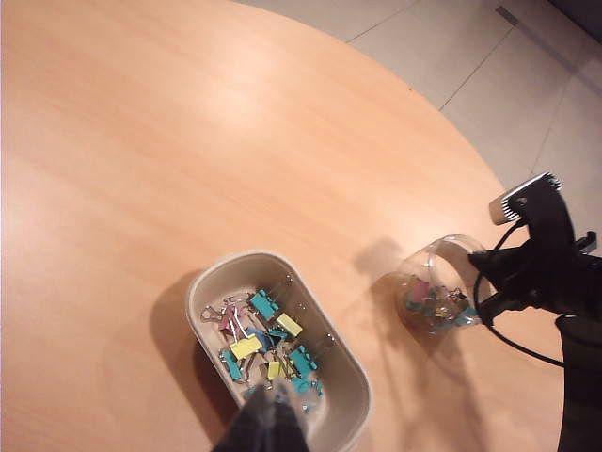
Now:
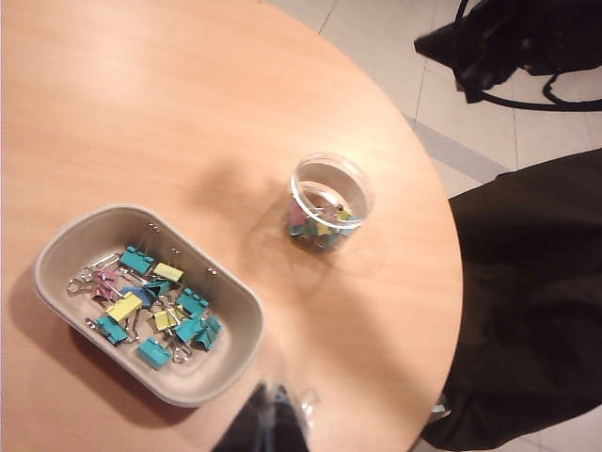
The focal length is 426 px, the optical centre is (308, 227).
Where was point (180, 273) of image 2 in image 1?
[299, 329]
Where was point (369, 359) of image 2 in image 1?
out of view
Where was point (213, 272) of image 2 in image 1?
[332, 339]
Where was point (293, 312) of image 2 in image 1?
[390, 400]
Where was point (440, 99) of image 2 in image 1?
hidden
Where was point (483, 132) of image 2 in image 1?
hidden
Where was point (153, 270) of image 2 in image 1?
[276, 319]
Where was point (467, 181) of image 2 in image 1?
hidden
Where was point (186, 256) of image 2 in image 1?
[310, 315]
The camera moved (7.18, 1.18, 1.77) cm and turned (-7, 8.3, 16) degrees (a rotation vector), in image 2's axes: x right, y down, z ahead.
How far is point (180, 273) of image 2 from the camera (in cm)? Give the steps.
Same point in image 1: (299, 329)
Lens distortion: small
Without the rotation = (299, 329) rotated by (7, -8.3, -16) degrees = (259, 284)
Parallax in x = 259 - 180 = 79 px
Pixels from centre = 259 - 308 = -49 px
Depth = (focal length * move right - pixels from centre * move ahead) / parallax = (426 * 7.18 - (-49) * 1.77) / 79 = (3058.68 - (-86.73)) / 79 = 3145.41 / 79 = 39.8 cm
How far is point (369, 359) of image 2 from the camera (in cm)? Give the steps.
Same point in image 1: out of view, so can't triangulate
Estimated depth: about 45.0 cm
